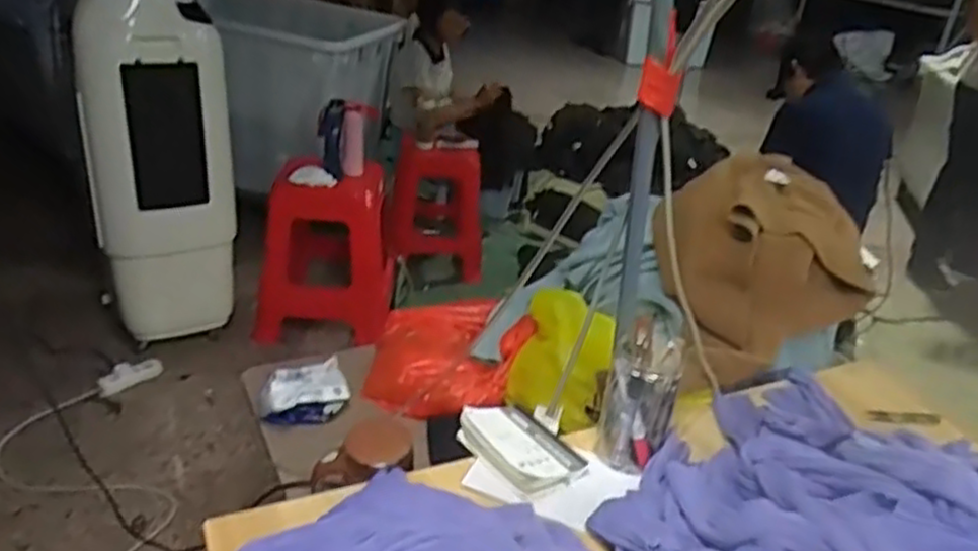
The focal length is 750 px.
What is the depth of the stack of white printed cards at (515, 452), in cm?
90.4
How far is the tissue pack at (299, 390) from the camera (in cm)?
120.6
